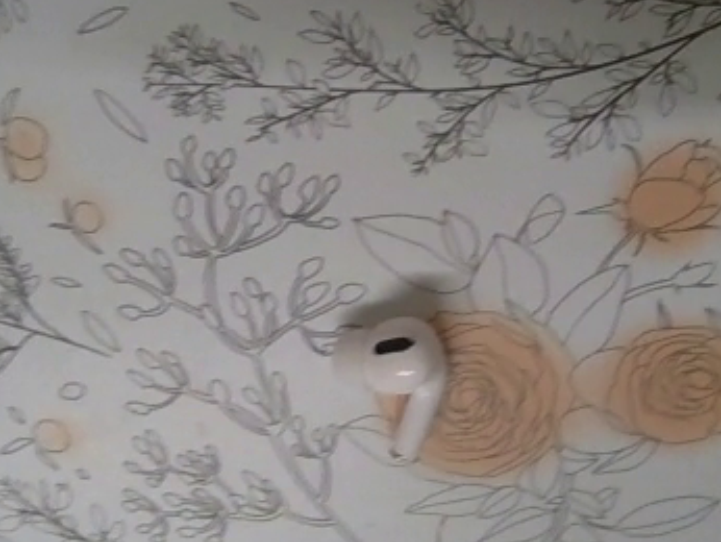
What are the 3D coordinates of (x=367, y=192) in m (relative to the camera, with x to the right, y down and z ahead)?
(0.001, -0.015, 0.163)

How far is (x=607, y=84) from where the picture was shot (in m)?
0.15

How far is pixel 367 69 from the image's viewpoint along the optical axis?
0.16 m

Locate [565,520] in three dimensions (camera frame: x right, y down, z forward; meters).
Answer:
(0.044, 0.054, 0.180)

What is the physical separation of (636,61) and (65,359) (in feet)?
0.43

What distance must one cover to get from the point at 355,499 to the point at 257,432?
1.06 inches

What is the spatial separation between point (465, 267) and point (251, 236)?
44 millimetres

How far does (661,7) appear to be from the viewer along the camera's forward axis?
0.15 m

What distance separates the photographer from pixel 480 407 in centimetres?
17.4

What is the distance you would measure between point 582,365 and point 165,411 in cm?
9.0

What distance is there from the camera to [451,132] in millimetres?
159

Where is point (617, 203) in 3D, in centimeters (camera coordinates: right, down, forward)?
(4.8, -1.3, 16.0)

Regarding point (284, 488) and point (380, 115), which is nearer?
point (380, 115)

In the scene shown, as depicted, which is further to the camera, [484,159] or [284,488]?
[284,488]

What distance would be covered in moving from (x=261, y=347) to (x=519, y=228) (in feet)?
0.19

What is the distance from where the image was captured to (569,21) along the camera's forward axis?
15.2cm

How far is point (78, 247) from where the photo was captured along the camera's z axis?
0.17m

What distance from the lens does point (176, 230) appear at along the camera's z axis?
168 mm

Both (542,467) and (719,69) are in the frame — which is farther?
(542,467)

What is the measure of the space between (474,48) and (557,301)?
0.05 metres

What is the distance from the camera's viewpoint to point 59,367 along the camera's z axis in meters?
0.18
